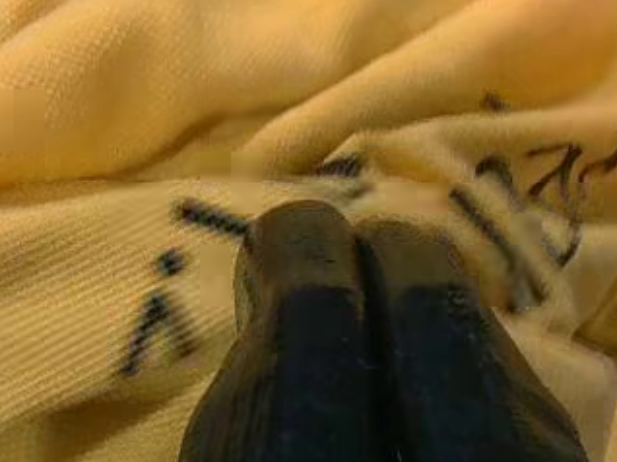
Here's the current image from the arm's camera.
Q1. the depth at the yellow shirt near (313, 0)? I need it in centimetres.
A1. around 13 cm

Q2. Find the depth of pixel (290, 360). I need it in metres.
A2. around 0.06 m

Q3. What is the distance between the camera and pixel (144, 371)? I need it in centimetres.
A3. around 10 cm

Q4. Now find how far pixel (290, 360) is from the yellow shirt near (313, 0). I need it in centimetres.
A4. around 8 cm

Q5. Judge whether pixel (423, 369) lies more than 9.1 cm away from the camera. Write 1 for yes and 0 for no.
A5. 0

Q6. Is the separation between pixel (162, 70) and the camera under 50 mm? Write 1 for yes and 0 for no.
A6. 0

